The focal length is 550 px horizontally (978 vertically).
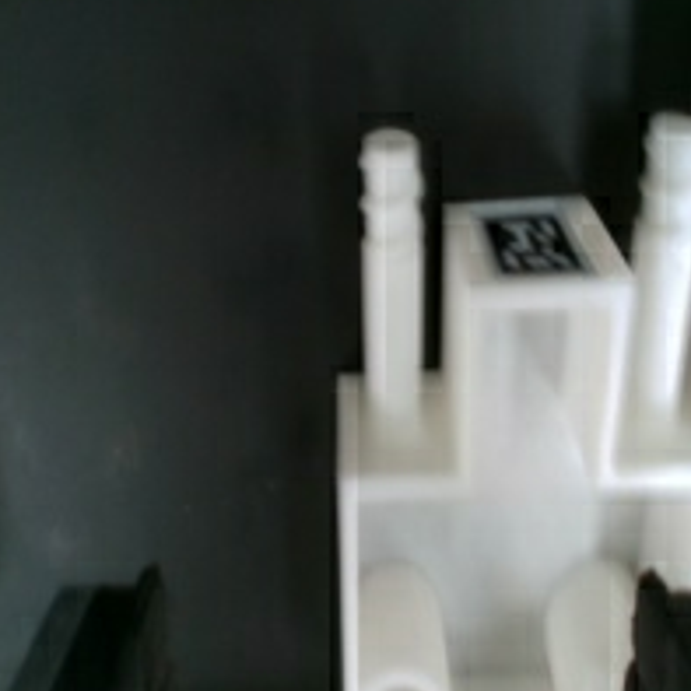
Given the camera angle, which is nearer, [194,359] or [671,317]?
[671,317]

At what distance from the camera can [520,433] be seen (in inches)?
6.84

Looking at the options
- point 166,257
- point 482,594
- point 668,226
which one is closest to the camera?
point 668,226

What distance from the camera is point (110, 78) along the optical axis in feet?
0.47

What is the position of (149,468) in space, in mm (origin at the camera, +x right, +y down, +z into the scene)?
(-62, 22, 177)

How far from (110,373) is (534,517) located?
13.6cm

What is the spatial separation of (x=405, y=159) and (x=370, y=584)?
88mm

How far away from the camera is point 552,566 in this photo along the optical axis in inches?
7.41

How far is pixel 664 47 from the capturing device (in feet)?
0.47

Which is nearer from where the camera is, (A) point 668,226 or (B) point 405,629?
(A) point 668,226

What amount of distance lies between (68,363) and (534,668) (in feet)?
0.55

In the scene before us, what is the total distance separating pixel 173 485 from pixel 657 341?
0.474 ft

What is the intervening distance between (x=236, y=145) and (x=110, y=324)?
0.162 feet

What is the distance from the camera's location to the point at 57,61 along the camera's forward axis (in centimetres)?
14.3

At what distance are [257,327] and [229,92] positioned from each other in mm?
39

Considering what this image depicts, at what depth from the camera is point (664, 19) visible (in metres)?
0.14

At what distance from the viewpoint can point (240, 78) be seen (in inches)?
5.70

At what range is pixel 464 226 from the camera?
0.490 feet

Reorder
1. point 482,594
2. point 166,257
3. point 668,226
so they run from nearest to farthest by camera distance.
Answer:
point 668,226
point 166,257
point 482,594

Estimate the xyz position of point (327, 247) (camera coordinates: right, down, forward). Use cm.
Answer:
(-0.5, -1.6, 15.7)

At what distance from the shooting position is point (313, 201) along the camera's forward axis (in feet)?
0.50

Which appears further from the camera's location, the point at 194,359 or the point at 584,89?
the point at 194,359

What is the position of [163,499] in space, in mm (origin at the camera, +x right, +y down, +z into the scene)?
(-58, 28, 181)
